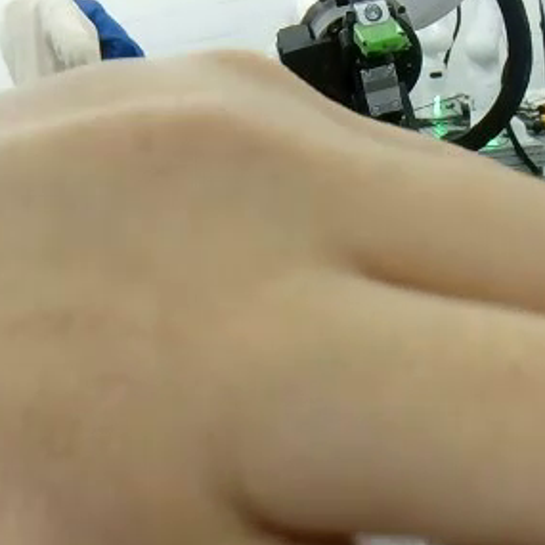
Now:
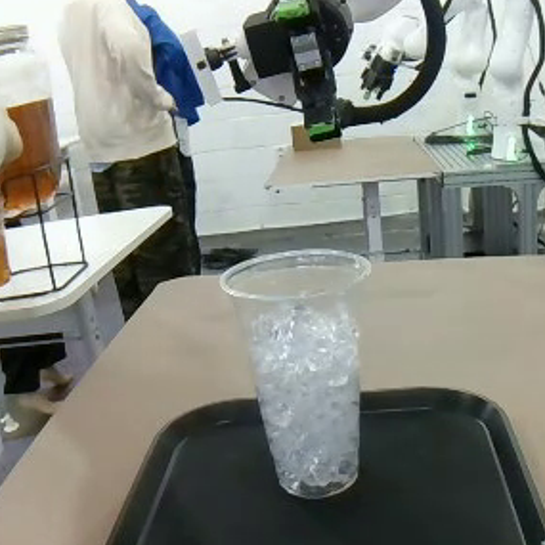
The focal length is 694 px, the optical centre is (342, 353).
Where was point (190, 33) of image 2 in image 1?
[134, 23]
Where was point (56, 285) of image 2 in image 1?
hidden
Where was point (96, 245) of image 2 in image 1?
hidden
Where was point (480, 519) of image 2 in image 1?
out of view
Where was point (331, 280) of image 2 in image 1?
hidden
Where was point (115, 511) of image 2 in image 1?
out of view
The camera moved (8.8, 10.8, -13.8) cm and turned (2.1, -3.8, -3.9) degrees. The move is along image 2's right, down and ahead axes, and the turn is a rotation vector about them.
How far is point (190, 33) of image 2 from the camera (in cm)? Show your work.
In image 1: (134, 23)
Lens distortion: too large to triangulate
Estimated depth ~ 349.7 cm
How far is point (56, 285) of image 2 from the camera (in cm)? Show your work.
In image 1: hidden, so can't triangulate
Estimated depth ~ 93.2 cm
